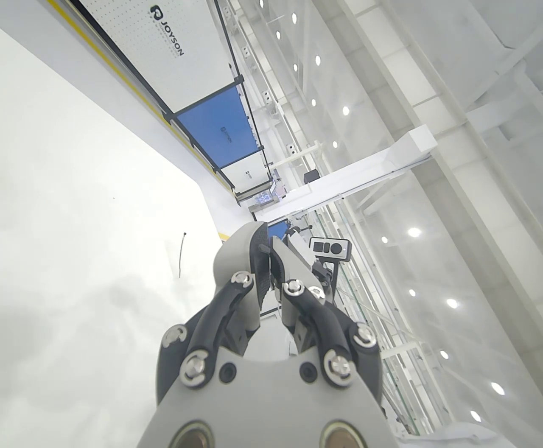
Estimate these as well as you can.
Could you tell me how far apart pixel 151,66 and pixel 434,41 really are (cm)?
Best guess: 293.3 centimetres.
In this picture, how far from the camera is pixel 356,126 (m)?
3.387 metres or so.
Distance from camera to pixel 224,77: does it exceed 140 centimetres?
Yes.
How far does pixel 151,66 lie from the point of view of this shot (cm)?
Estimated at 161.9 centimetres.
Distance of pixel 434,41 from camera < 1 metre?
No.
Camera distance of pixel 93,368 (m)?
0.208 metres.
